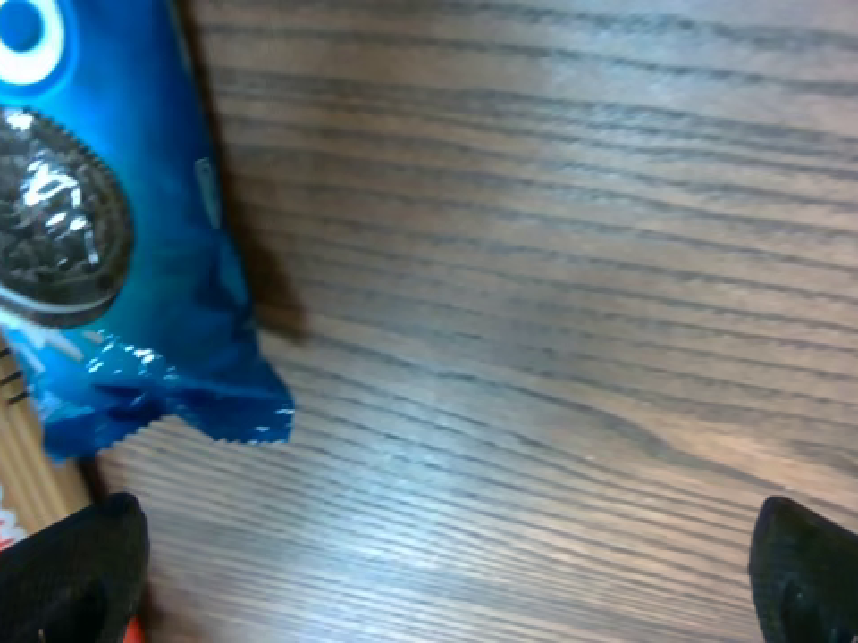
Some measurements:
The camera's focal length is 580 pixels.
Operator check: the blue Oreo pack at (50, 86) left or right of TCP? left
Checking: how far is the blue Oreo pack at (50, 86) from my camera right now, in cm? 9.5 centimeters
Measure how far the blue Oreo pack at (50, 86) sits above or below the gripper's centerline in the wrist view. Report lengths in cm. up: 6.5 centimeters
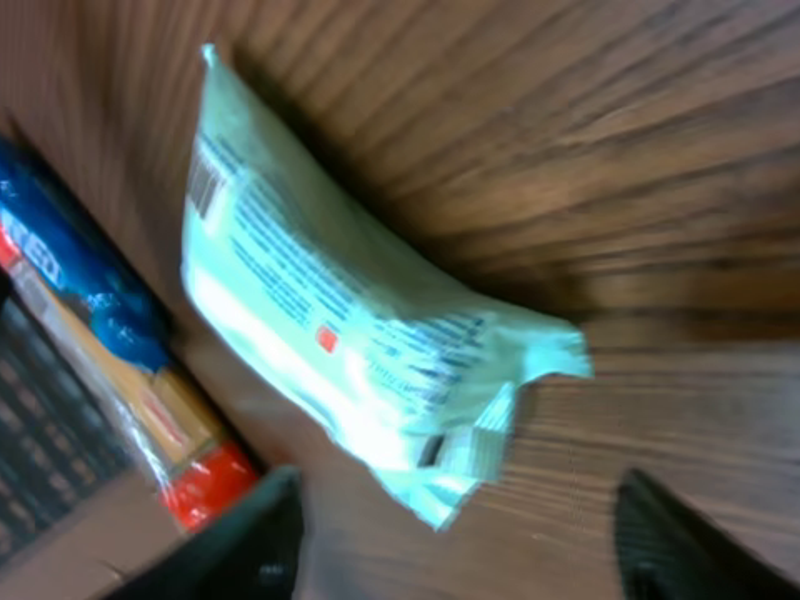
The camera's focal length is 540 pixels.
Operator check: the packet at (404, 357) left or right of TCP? left
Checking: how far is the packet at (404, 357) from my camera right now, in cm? 11.1 centimeters
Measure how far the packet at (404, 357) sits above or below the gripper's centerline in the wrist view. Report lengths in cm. up: 1.4 centimeters
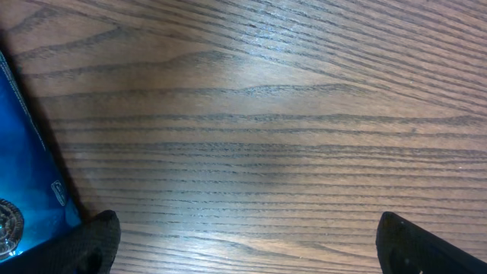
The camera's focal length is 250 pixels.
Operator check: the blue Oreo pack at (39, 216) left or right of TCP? left
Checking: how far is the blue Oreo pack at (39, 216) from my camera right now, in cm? 12.4 centimeters
